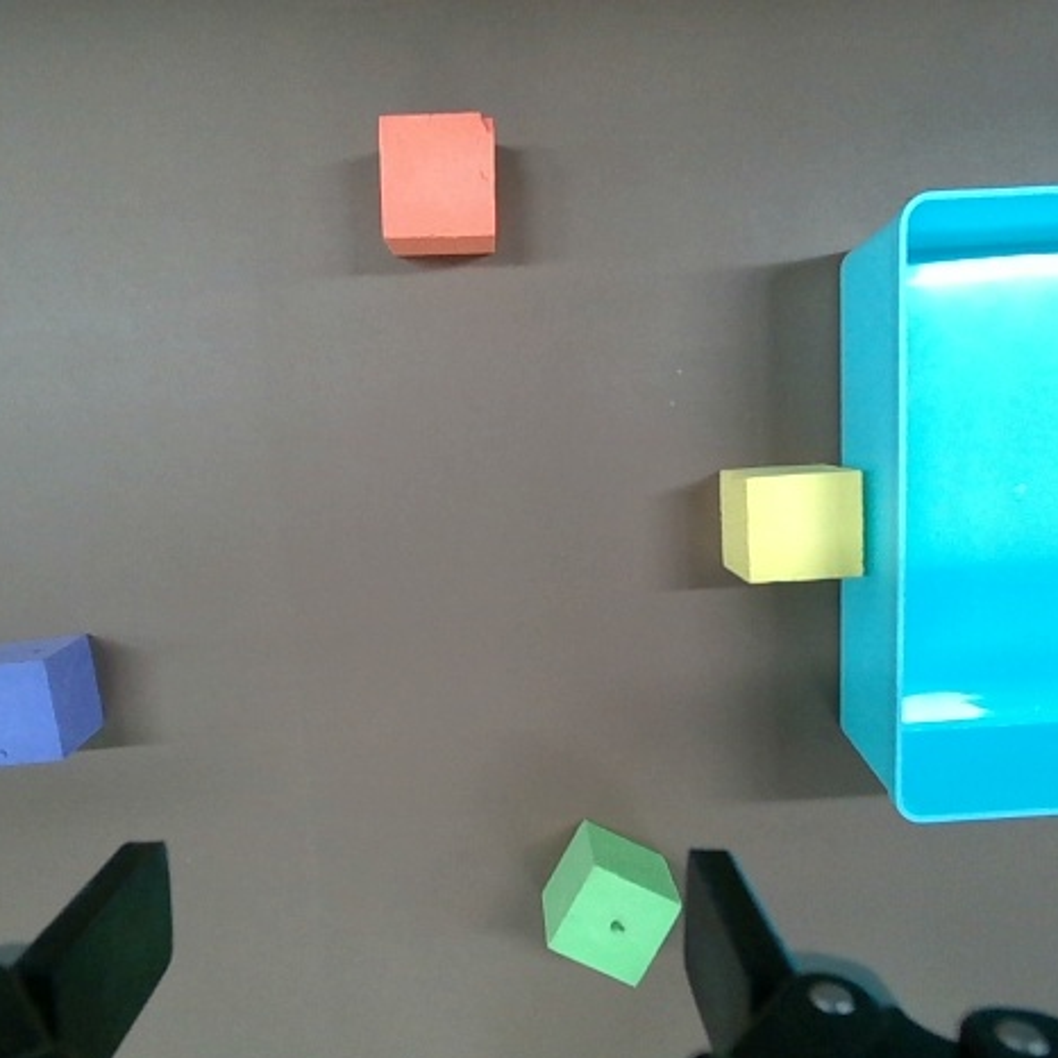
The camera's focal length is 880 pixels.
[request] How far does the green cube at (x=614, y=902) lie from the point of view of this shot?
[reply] Somewhere near 51.7 centimeters.
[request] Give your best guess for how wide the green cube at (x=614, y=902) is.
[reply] roughly 8.3 centimeters
